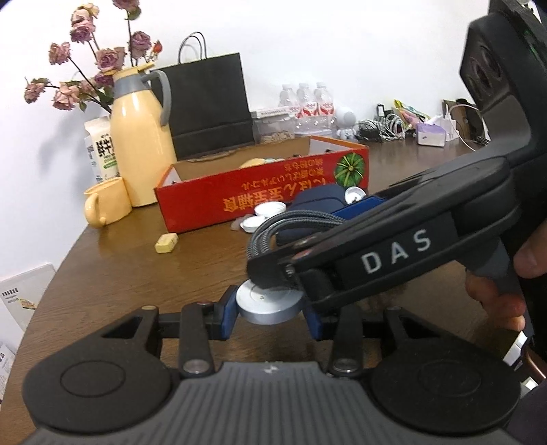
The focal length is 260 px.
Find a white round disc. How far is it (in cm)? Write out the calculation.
Location: (261, 306)
Edges: (236, 298), (299, 311)
Size in the image = sqrt((299 - 236)**2 + (311 - 298)**2) = 64 px
Real size ~ 3.2 cm
Distance from the camera = focal length * real size / size in the image = 260 * 3.2 / 64 = 13.0 cm
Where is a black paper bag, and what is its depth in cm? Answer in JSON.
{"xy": [209, 119], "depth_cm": 62.8}
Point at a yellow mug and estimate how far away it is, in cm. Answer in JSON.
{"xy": [107, 203], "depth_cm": 43.7}
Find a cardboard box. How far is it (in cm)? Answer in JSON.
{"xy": [208, 190], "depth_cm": 33.2}
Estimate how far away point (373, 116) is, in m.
0.913
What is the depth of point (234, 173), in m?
0.332
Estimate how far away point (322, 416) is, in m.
0.043
